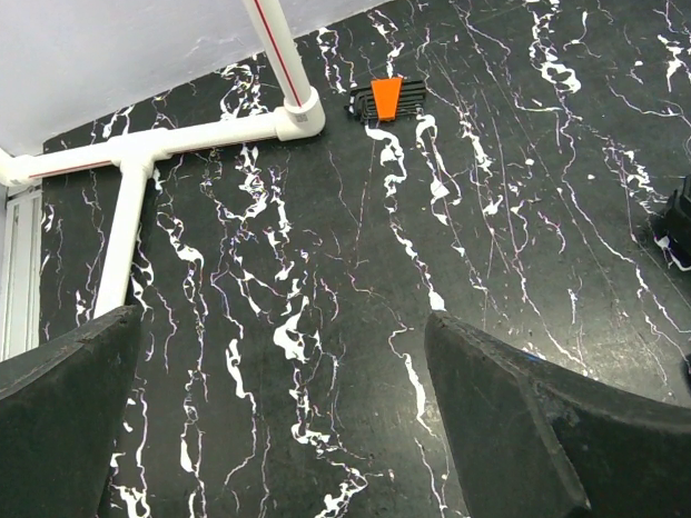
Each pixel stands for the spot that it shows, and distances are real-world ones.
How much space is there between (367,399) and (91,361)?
0.297 m

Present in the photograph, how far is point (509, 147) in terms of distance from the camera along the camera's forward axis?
17.68 inches

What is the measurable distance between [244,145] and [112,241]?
6.65 inches

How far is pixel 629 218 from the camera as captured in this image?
40.5cm

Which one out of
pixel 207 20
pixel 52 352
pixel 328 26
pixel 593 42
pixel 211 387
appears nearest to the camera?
pixel 52 352

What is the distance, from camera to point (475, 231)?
42.2cm

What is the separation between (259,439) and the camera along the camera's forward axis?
1.255ft

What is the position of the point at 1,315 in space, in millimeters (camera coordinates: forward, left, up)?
(507, 395, -65)

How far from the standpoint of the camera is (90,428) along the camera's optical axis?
107 millimetres

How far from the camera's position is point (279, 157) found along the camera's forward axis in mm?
490

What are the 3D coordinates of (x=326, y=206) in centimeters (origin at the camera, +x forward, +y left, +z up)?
(45.7, 1.9, 5.0)

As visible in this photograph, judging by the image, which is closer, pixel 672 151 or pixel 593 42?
pixel 672 151

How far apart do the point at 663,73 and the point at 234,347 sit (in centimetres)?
44.5

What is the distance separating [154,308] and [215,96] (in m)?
0.258

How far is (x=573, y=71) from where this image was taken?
0.468 metres

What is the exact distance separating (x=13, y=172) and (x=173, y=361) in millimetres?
323

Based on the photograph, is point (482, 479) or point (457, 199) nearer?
point (482, 479)

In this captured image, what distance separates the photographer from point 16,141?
556mm

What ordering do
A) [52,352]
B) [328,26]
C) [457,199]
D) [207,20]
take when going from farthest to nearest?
[328,26] > [207,20] > [457,199] > [52,352]

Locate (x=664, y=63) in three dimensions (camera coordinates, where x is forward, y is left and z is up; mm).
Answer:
(455, -278, 171)

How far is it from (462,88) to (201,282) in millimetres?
315

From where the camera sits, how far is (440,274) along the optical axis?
0.412 m

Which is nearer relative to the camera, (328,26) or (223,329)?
(223,329)
